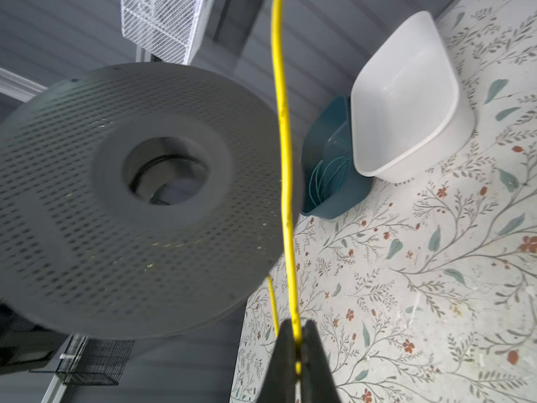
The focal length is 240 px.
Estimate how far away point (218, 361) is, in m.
0.69
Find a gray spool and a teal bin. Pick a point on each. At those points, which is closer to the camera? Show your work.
Gray spool: pixel (104, 263), depth ≈ 13.1 cm
Teal bin: pixel (327, 144), depth ≈ 60.7 cm
Comparison: 13.1 < 60.7
Closer: gray spool
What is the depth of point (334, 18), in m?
0.48
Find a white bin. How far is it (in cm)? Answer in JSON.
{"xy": [411, 112], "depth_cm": 40.4}
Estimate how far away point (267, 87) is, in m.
0.62
